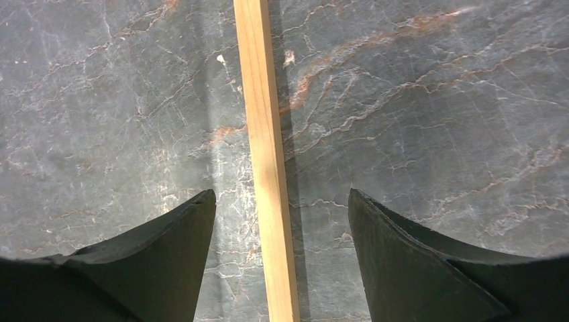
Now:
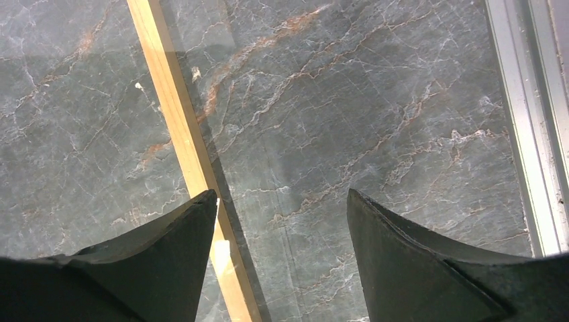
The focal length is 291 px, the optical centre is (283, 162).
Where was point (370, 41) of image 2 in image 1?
[515, 62]
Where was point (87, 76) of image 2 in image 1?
[167, 36]
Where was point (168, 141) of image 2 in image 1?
[242, 126]
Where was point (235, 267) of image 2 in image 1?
[289, 277]
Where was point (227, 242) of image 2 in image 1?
[285, 250]
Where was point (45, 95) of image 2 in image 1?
[118, 49]
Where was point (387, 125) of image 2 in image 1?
[507, 167]
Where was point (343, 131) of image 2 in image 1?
[450, 162]
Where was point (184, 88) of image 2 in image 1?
[273, 73]
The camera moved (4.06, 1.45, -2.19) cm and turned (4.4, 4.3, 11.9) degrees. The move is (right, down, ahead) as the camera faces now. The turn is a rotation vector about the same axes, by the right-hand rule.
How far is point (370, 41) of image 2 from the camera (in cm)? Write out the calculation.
In image 1: (515, 62)
Lens distortion: small
Corrected for the turn = (515, 62) rotated by (-4.4, -4.3, -11.9) degrees = (455, 51)
Parallax in x = 455 - 370 = 85 px
Pixels from centre = 455 - 283 = 172 px
Depth = (focal length * move right - pixels from centre * move ahead) / parallax = (291 * 4.06 - 172 * (-2.19)) / 85 = (1181.46 - (-376.68)) / 85 = 1558.14 / 85 = 18.3 cm
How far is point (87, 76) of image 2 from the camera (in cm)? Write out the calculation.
In image 1: (167, 36)
Lens distortion: small
Corrected for the turn = (167, 36) rotated by (-4.4, -4.3, -11.9) degrees = (123, 86)
Parallax in x = 123 - 87 = 36 px
Pixels from centre = 123 - 283 = -160 px
Depth = (focal length * move right - pixels from centre * move ahead) / parallax = (291 * 4.06 - (-160) * (-2.19)) / 36 = (1181.46 - 350.4) / 36 = 831.06 / 36 = 23.1 cm
